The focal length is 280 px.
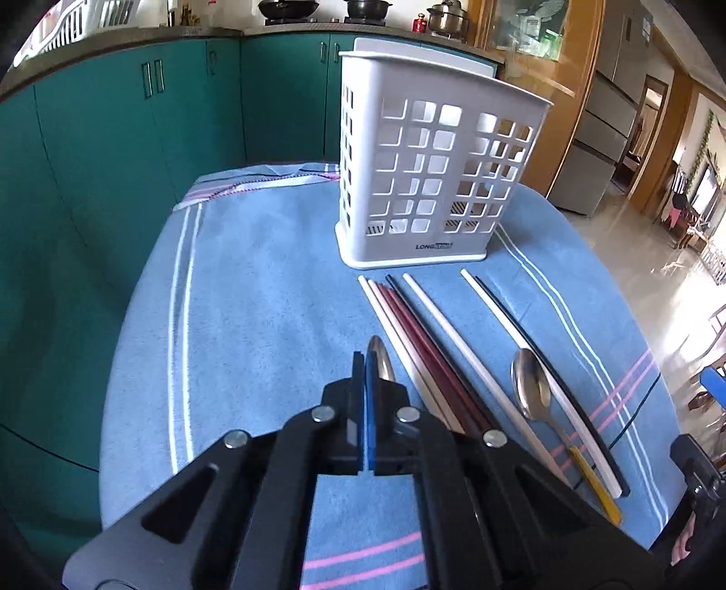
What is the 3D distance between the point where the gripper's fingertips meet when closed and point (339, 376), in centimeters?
3.8

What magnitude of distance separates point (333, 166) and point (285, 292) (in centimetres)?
20.4

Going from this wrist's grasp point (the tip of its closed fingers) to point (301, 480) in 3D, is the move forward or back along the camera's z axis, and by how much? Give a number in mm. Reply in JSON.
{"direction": "back", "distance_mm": 78}

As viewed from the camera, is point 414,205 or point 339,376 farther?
point 414,205

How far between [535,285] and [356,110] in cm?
21.4

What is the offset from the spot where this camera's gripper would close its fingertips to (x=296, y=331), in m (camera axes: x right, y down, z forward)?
(-0.044, -0.006, 0.048)

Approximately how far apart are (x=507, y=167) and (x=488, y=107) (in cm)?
5.9

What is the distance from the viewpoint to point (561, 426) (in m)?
0.141

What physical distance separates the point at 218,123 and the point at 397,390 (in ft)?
3.876

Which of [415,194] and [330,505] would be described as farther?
[415,194]

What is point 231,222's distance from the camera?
0.795 ft

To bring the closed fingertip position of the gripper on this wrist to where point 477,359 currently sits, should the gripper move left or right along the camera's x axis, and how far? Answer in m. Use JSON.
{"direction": "right", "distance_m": 0.077}

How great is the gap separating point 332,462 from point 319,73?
140.0 cm

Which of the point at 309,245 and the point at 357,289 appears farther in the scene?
the point at 309,245

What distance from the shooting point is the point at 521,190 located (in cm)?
34.3

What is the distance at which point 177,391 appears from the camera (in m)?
0.137

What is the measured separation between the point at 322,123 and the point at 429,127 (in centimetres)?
129.5

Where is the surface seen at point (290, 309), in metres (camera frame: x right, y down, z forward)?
(-0.051, 0.015, 0.189)

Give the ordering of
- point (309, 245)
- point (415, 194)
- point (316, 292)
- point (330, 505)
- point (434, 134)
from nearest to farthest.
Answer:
point (330, 505) < point (434, 134) < point (415, 194) < point (316, 292) < point (309, 245)

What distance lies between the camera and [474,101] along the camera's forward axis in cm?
12.8

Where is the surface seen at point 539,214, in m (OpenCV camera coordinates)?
(0.235, -0.098, 0.310)

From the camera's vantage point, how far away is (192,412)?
13.1 cm

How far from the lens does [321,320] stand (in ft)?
0.610

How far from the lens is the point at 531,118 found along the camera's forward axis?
0.454 ft

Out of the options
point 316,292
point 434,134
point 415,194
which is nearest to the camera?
point 434,134

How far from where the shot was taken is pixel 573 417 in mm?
142

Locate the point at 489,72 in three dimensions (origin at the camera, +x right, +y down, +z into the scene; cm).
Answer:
(10.7, -18.3, 16.6)
